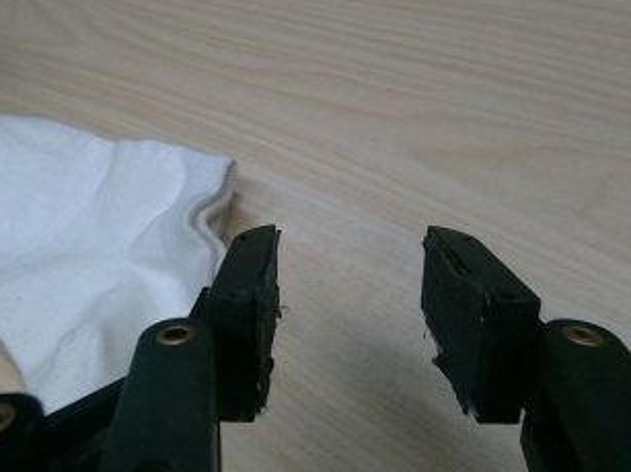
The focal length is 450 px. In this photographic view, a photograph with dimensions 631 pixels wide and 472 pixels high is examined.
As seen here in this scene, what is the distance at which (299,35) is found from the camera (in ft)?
0.716

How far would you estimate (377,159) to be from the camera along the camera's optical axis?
16.9 cm

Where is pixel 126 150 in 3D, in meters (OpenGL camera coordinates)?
(-0.071, 0.032, -0.167)

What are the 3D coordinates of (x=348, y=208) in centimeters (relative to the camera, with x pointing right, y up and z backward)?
(1.2, 1.0, -15.8)

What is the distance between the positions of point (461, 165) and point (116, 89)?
6.50 inches

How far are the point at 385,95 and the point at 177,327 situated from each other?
0.148 metres

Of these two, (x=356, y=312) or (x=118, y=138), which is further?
(x=118, y=138)

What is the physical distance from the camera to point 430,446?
0.374 ft

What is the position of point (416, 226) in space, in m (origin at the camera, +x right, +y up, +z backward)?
(0.034, 0.003, -0.150)

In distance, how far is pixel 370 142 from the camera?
17.4 centimetres

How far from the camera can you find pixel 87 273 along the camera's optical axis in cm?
14.9

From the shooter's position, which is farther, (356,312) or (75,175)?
(75,175)

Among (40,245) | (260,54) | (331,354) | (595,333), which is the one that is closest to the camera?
(595,333)

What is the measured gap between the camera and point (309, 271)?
0.146 meters

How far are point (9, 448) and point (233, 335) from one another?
3.1cm

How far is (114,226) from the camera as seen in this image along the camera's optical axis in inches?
6.17

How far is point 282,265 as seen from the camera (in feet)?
0.488

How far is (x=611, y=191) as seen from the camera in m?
0.147

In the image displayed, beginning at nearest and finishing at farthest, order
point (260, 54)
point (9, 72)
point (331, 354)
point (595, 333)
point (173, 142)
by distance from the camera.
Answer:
point (595, 333) < point (331, 354) < point (173, 142) < point (260, 54) < point (9, 72)

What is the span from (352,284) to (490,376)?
0.072 metres

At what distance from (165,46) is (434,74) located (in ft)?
0.451

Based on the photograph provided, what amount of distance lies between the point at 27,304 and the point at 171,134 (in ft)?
0.285

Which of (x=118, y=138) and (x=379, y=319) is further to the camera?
(x=118, y=138)
